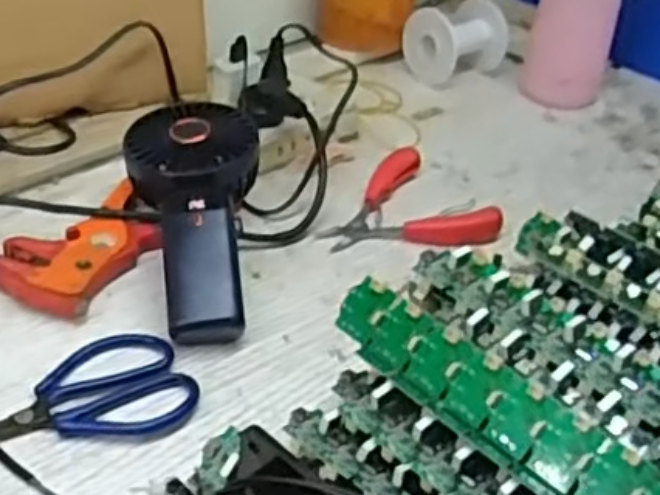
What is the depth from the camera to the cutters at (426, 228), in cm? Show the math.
Edge pixels: (316, 235), (503, 228)
Physical size across the view ≈ 13.0 cm
Size in the image = √((503 − 316)² + (235 − 228)²) = 187 px
Focal length ≈ 920 px
Distance = focal length × physical size / size in the image = 920 × 13.0 / 187 = 64.0 cm
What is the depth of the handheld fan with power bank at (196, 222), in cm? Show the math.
Edge pixels: (190, 101), (190, 346)
Physical size across the view ≈ 15.3 cm
Size in the image = 346 − 101 = 245 px
Distance = focal length × physical size / size in the image = 920 × 15.3 / 245 = 57.5 cm
